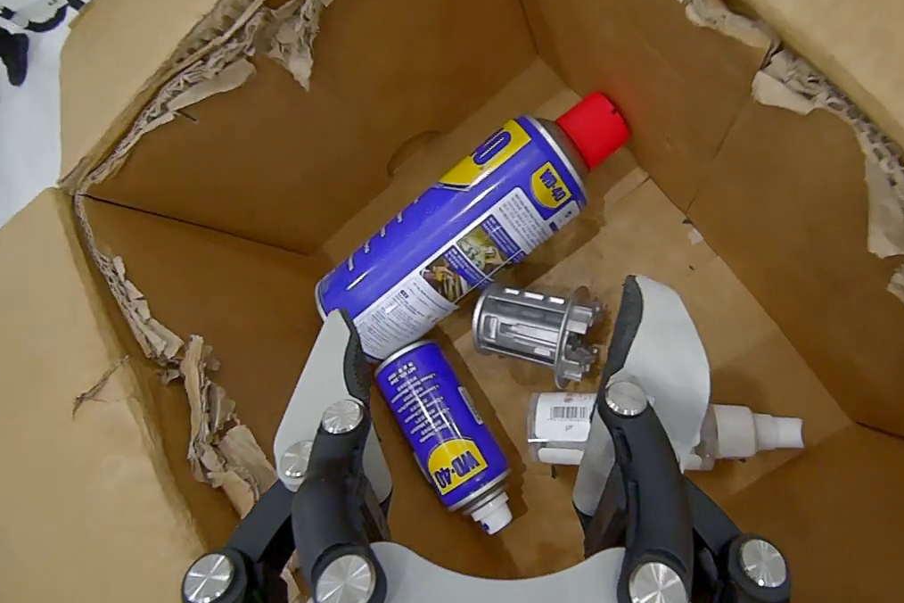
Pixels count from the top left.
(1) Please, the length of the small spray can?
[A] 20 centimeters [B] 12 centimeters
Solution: B
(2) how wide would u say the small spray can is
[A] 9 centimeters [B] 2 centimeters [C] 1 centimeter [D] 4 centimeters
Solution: D
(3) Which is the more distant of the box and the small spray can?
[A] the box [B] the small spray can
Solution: B
